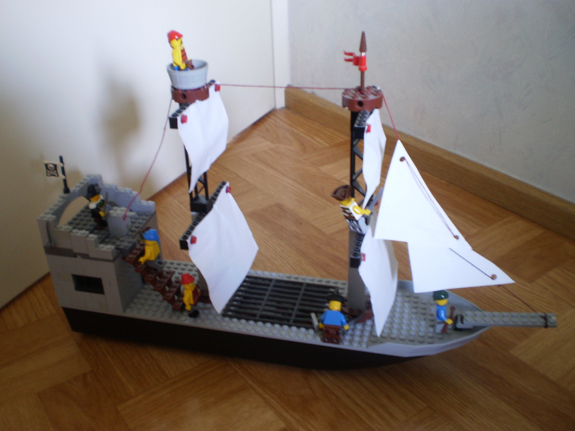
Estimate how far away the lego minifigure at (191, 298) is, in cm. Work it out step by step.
Endpoints: (188, 273), (192, 317)
True size ≈ 4.1 cm
Size in the image = √((192 − 188)² + (317 − 273)²) = 44 px
Focal length ≈ 600 px
Distance from the camera = focal length × true size ÷ size in the image = 600 × 4.1 ÷ 44 = 55.9 cm
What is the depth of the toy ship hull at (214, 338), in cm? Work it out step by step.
Endpoints: (65, 313), (399, 362)
True size ≈ 33.3 cm
Size in the image = √((399 − 65)² + (362 − 313)²) = 338 px
Distance from the camera = focal length × true size ÷ size in the image = 600 × 33.3 ÷ 338 = 59.1 cm
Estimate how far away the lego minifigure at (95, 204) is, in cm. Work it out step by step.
Endpoints: (92, 184), (102, 229)
True size ≈ 4.4 cm
Size in the image = √((102 − 92)² + (229 − 184)²) = 46 px
Distance from the camera = focal length × true size ÷ size in the image = 600 × 4.4 ÷ 46 = 57.4 cm
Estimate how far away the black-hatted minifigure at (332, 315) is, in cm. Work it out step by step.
Endpoints: (330, 293), (338, 343)
True size ≈ 4.3 cm
Size in the image = √((338 − 330)² + (343 − 293)²) = 51 px
Distance from the camera = focal length × true size ÷ size in the image = 600 × 4.3 ÷ 51 = 50.6 cm
